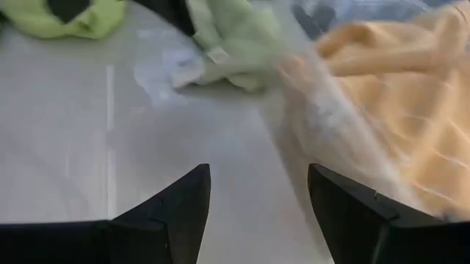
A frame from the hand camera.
1. whats the distance to the light green towel @ (95, 21) from the gripper fingers
(in centimetres) Digits only.
35.6
